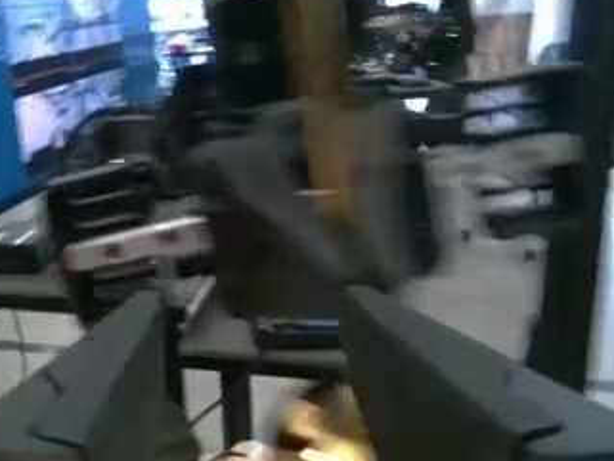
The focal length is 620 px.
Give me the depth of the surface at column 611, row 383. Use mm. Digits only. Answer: 2584
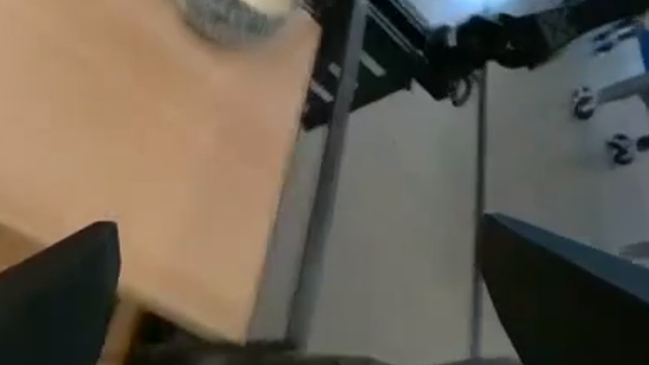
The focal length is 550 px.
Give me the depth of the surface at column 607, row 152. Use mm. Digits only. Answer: 4008
